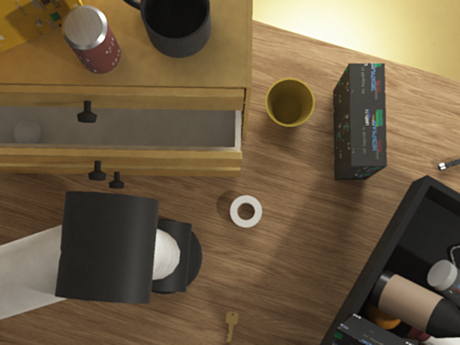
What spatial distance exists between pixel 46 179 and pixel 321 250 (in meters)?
0.51

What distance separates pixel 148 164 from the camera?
4.306 feet

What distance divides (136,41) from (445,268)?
658 millimetres

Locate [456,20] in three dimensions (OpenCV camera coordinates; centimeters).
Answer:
(60.5, -40.7, 229.7)

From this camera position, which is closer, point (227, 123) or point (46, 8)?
point (46, 8)

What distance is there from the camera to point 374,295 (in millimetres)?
1405

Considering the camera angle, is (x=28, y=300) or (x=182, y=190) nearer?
(x=28, y=300)

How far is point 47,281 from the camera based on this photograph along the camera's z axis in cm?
88.9

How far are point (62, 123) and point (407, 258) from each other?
0.65 metres

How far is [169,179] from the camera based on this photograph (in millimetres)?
1546

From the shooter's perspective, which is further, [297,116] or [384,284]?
[297,116]

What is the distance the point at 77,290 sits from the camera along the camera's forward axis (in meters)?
0.85

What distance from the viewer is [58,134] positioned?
1.33 meters

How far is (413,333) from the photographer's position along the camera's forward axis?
1456 millimetres

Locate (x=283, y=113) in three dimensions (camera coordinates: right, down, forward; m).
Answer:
(0.097, -0.107, 1.555)

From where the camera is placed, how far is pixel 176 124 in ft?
4.36

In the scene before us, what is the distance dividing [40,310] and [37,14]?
2.133 feet
